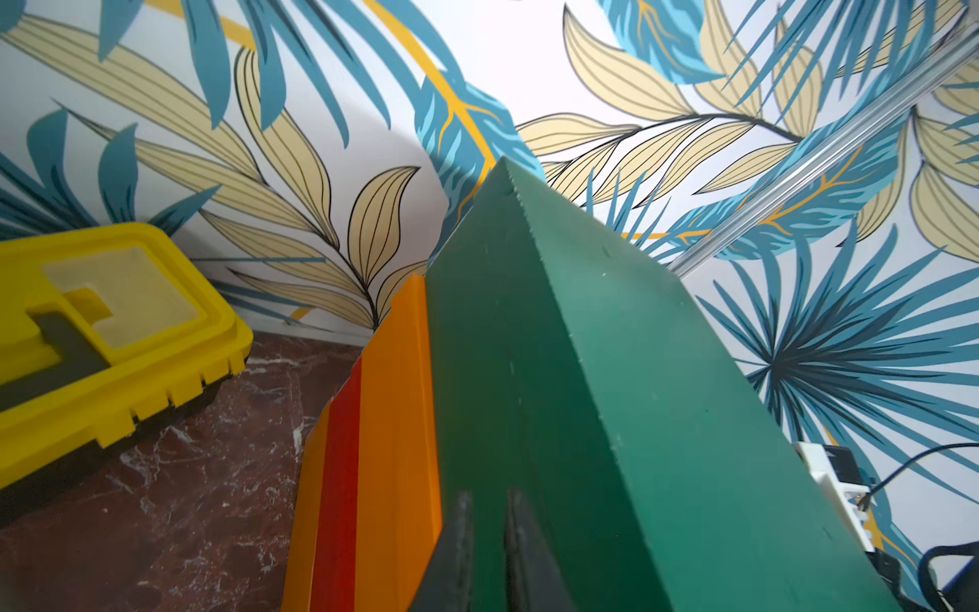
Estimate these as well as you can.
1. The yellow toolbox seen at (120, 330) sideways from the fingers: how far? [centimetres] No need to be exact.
About 32 cm left, I think.
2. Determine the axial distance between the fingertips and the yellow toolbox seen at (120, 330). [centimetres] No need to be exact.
19 cm forward.
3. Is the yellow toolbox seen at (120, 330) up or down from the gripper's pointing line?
Move down.
